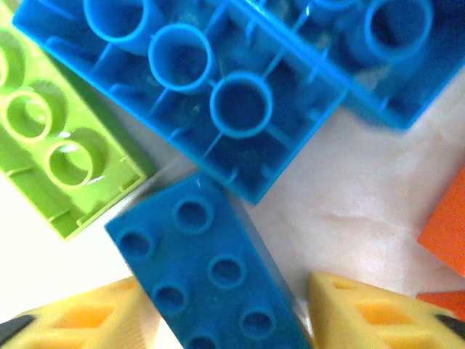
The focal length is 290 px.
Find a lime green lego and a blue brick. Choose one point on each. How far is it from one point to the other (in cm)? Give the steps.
Lime green lego: at (70, 158), depth: about 8.1 cm
Blue brick: at (184, 243), depth: about 6.6 cm
Gap across the image: about 4.1 cm
Depth gap = 8.1 - 6.6 = 1.5 cm
Distance = sqrt(gap across the image^2 + depth gap^2) = sqrt(4.1^2 + 1.5^2) = 4.4 cm
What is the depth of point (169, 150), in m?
0.086
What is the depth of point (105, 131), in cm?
7.4
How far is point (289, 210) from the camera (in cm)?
8.8
